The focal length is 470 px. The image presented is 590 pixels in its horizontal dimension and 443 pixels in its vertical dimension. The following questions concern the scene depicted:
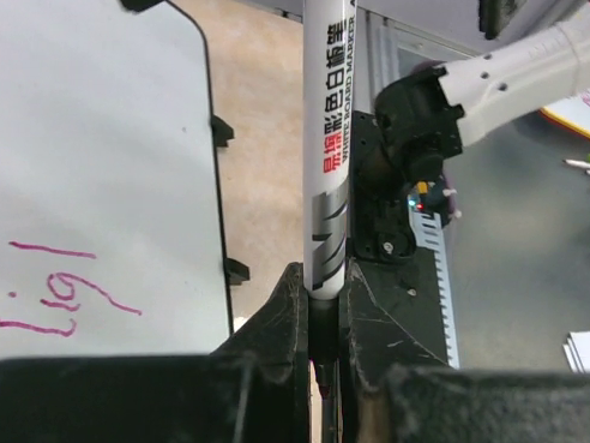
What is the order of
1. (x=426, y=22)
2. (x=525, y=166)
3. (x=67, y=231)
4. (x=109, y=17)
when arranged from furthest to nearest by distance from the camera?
(x=426, y=22)
(x=525, y=166)
(x=109, y=17)
(x=67, y=231)

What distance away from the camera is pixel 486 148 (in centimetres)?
64.2

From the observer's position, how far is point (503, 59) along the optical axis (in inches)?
15.37

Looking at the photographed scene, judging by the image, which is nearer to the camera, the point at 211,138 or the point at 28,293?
the point at 28,293

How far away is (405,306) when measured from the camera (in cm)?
47.6

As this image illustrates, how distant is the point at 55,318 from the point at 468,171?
19.96 inches

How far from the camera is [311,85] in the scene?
91 millimetres

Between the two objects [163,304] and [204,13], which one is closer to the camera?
[163,304]

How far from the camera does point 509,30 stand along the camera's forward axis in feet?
2.366

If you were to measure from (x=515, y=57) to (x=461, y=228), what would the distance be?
22.4 centimetres

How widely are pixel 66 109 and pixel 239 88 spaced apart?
24.3cm

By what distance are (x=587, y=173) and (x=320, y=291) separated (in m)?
0.742

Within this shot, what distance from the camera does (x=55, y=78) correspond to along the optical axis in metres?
0.333

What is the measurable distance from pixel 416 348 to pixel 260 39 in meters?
0.572

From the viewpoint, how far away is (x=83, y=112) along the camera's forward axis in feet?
1.126

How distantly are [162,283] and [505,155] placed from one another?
518 mm

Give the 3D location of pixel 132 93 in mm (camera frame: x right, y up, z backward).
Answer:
(-133, 105, -389)

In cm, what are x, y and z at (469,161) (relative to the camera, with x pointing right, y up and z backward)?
(23.5, 8.1, -61.6)

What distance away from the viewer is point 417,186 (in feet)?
1.856

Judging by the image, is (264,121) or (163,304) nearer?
(163,304)

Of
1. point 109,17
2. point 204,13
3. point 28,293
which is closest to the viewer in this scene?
point 28,293

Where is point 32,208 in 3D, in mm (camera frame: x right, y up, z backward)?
(-158, 8, -291)

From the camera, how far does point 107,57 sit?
0.379 m
